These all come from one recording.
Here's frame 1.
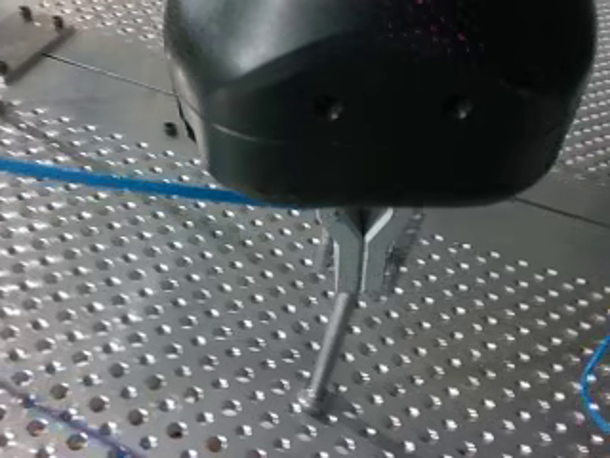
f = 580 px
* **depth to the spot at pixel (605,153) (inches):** 20
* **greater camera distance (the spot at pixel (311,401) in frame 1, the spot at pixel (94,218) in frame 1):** spot at pixel (94,218) in frame 1
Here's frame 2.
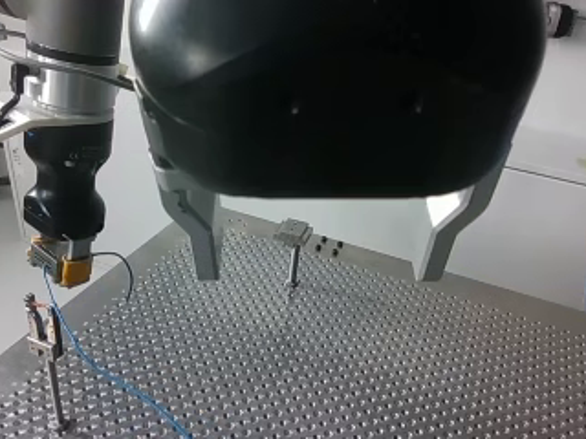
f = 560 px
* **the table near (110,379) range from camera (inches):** 25
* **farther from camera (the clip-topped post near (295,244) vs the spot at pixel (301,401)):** clip-topped post near (295,244)
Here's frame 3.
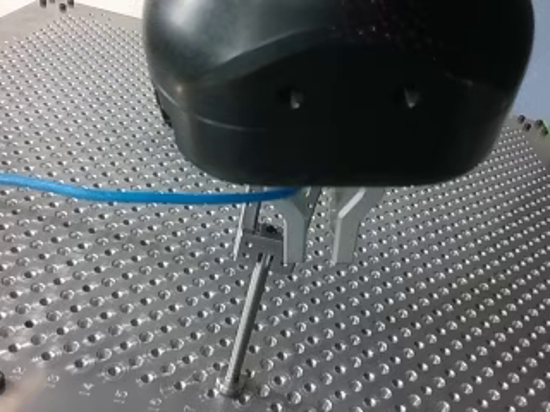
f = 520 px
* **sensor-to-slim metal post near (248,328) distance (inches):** 11
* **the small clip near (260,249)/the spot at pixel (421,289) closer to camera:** small clip near (260,249)
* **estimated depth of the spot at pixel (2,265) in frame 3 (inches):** 14
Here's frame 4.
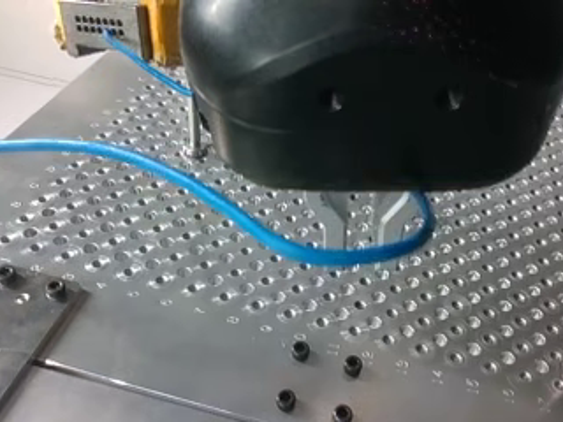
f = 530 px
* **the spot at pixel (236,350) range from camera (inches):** 12
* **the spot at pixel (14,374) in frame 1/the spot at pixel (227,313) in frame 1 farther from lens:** spot at pixel (227,313) in frame 1
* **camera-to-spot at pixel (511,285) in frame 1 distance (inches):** 15
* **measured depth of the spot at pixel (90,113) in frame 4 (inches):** 18
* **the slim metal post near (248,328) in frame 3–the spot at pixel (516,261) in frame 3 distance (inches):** 13
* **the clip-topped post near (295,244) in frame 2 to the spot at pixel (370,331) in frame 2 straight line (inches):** 7
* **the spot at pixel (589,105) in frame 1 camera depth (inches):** 22
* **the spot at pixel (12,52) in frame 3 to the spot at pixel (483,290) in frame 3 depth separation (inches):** 7
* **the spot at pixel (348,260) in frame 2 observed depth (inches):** 36
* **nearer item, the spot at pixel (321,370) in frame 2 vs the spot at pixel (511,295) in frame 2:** spot at pixel (321,370) in frame 2
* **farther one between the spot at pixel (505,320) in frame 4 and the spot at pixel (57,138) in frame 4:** spot at pixel (57,138) in frame 4
